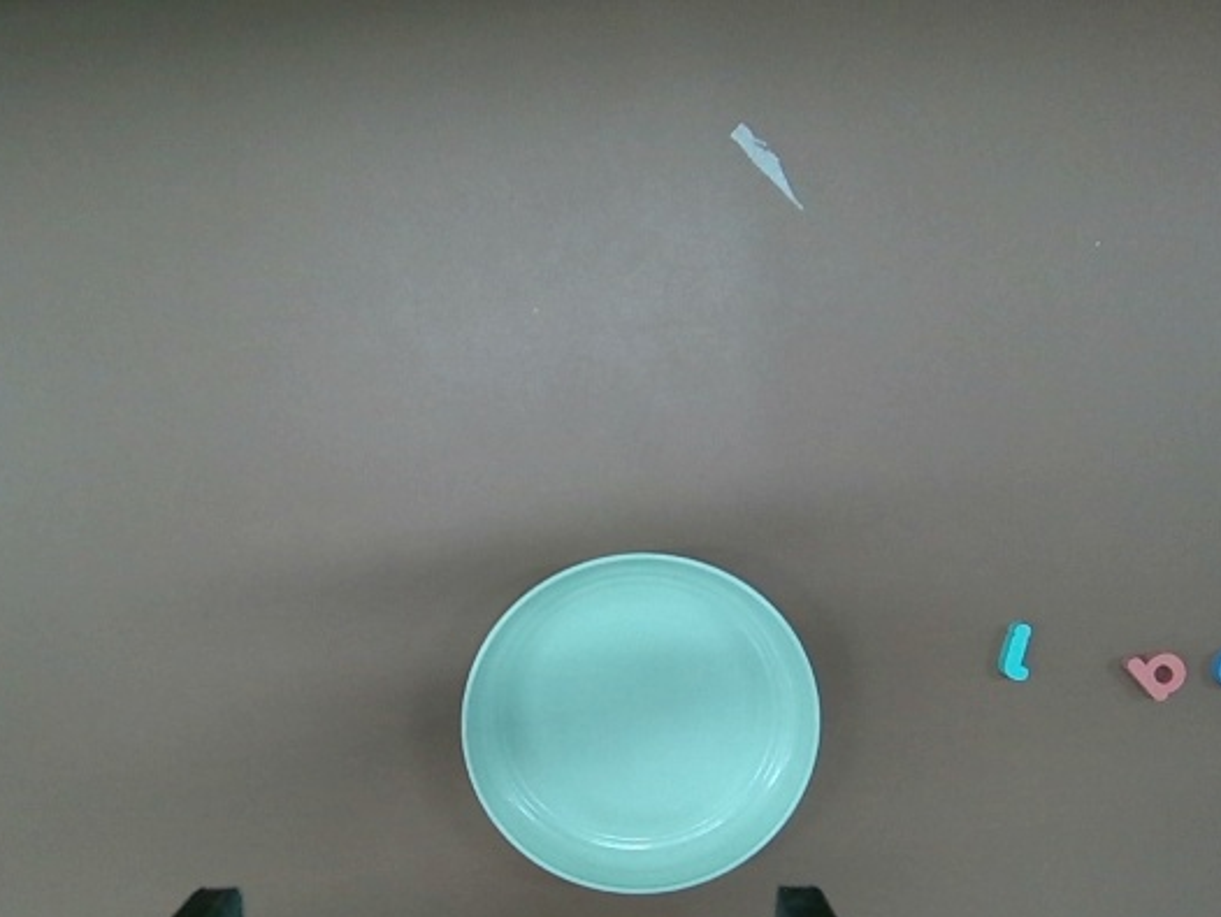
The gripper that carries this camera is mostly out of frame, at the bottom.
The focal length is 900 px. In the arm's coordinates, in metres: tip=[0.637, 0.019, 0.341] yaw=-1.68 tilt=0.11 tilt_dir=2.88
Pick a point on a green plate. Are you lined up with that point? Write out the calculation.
Green plate: at (641, 720)
Where the gripper would land: (560, 556)
Error right in the image ~ 0.045 m
Error up in the image ~ -0.095 m
Image right, in the arm's axes = (cos(yaw), sin(yaw)) = (cos(-1.68), sin(-1.68)) = (-0.109, -0.994)
Image up, in the arm's axes = (-sin(yaw), cos(yaw)) = (0.994, -0.109)
Move = error right * image right + error up * image up = 0.045 * (-0.109, -0.994) + (-0.095) * (0.994, -0.109) = (-0.099, -0.034) m
Target = tip + move = (0.637, 0.019) + (-0.099, -0.034) = (0.538, -0.015) m
Distance to move = sqrt((-0.099)**2 + (-0.034)**2) = 0.105 m
Lined up (within 0.02 m)? 0.105 >= 0.02, so no
